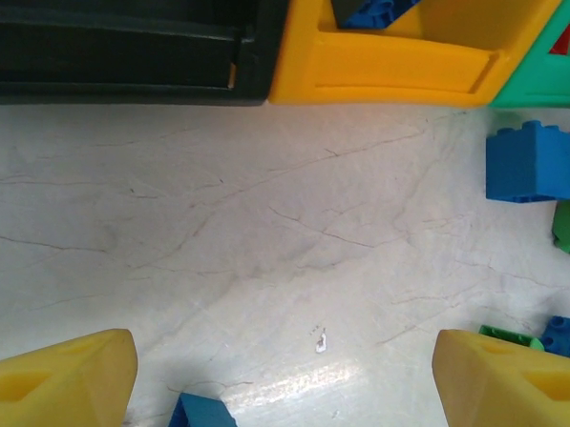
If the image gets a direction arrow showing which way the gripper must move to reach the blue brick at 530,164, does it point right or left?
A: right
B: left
A
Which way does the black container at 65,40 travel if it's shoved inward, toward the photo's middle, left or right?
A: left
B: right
B
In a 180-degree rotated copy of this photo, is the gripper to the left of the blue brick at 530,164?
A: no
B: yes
A
